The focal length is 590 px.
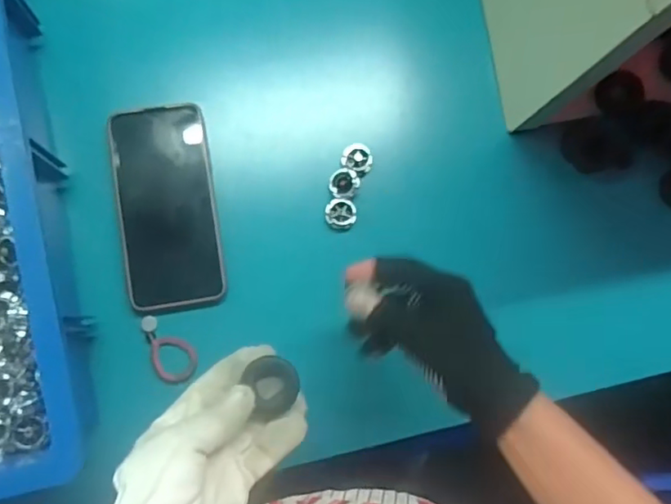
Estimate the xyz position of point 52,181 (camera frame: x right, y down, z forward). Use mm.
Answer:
(-240, -60, 495)

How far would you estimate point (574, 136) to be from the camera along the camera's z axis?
0.541m

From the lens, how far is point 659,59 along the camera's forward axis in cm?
55.6

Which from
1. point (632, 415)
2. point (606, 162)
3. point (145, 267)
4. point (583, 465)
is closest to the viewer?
point (583, 465)

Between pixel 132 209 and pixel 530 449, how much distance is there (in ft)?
1.160

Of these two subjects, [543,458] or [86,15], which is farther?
[86,15]

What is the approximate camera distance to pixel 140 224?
489mm

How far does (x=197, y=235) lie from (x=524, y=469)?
304 mm

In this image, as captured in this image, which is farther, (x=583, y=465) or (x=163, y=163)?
(x=163, y=163)

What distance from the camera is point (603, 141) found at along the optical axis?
0.538 m

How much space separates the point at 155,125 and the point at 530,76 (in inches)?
13.43

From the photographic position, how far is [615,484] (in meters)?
0.333

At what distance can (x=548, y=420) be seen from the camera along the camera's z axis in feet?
1.121

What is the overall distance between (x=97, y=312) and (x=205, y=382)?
163mm

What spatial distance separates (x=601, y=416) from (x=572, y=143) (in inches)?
71.48

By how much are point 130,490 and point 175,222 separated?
231 millimetres

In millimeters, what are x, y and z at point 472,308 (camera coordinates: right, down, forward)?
(88, 36, 379)

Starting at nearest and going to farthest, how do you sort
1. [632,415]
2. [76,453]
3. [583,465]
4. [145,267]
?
[583,465], [76,453], [145,267], [632,415]

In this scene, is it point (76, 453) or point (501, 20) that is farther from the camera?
point (501, 20)

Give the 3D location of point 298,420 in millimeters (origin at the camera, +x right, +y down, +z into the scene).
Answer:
(-25, 112, 389)

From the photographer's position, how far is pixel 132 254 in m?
0.486

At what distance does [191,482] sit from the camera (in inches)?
13.06

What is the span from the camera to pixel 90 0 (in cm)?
55.3
